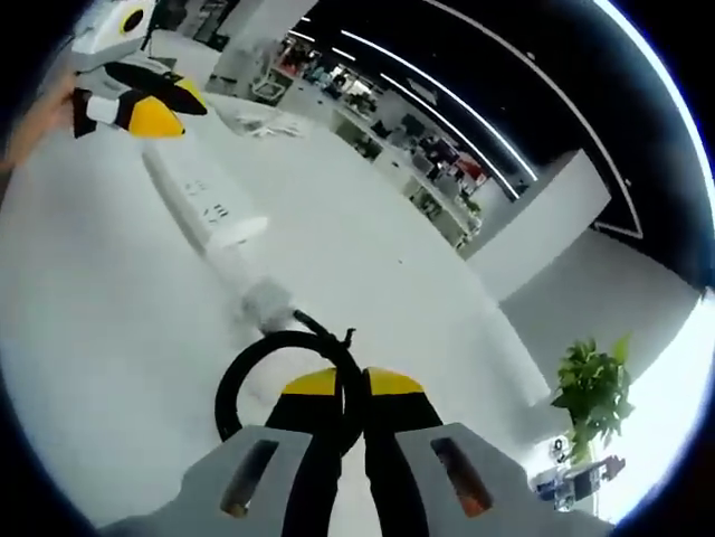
Along the camera's viewing axis, point column 311, row 364 is eight inches out.
Between point column 474, row 328 and point column 284, row 96, the more distant from the lens is point column 284, row 96.
The camera is separated from point column 498, row 188 by one hundred fifty-seven inches.
Along the camera's viewing axis, point column 236, row 110 is nineteen inches out.
Between point column 321, row 101 and point column 248, row 403, the one lying at greater depth is point column 321, row 101.
